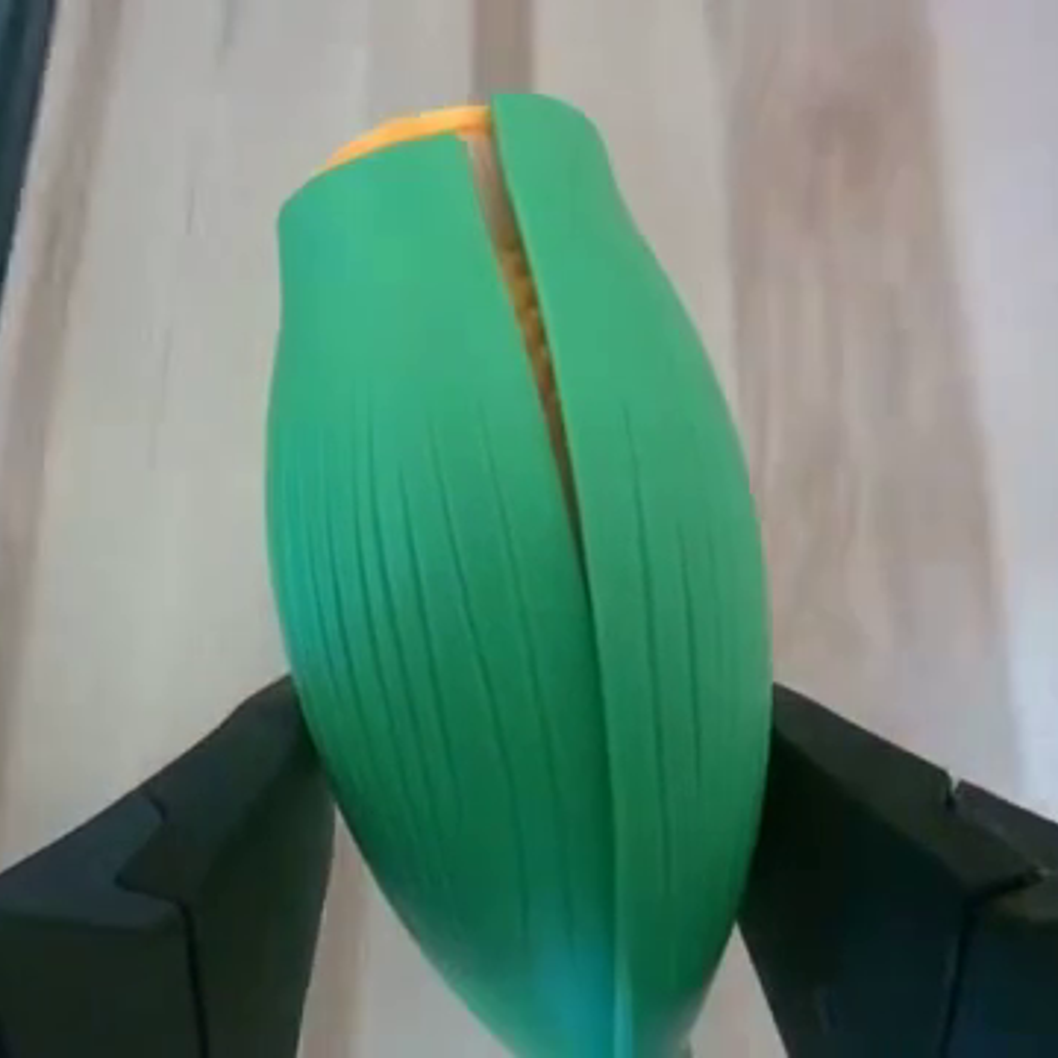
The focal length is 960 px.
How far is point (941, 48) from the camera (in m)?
0.214
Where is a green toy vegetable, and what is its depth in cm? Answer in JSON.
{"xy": [515, 530], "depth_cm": 7.2}
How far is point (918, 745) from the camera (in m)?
0.175
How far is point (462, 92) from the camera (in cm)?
23.8
